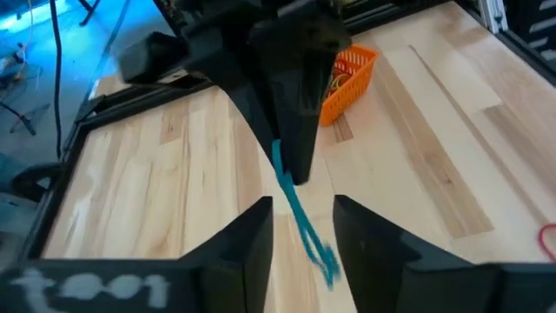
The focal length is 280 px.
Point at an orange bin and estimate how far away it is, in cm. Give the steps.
Position in the image: (356, 57)
Opposite edges: (337, 118), (360, 46)
Size in pixels = √((360 - 337)² + (118 - 46)²) = 76 px
True size ≈ 10.0 cm
Depth = focal length · true size / size in pixels = 280 · 10.0 / 76 = 36.8 cm
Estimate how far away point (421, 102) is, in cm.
36.7
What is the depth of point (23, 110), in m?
2.750
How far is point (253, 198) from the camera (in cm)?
36.3
